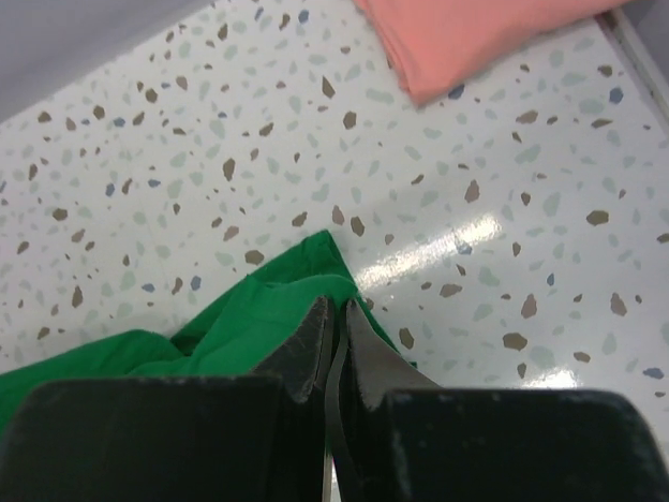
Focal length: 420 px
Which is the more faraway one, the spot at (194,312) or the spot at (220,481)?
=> spot at (194,312)
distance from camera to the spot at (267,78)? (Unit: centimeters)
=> 46.7
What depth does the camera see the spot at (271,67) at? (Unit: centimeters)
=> 46.7
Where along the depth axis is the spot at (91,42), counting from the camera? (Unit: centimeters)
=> 51.4
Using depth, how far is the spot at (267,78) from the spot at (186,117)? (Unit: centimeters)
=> 10.3
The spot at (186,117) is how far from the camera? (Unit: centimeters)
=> 48.2
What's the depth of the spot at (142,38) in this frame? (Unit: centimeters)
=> 50.9
